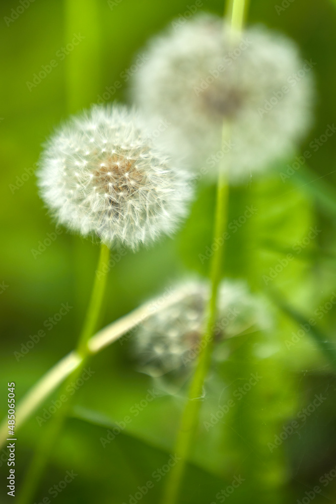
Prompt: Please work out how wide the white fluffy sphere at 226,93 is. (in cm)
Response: Roughly 4.4 cm.

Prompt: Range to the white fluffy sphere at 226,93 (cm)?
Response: About 15.0 cm from the camera.

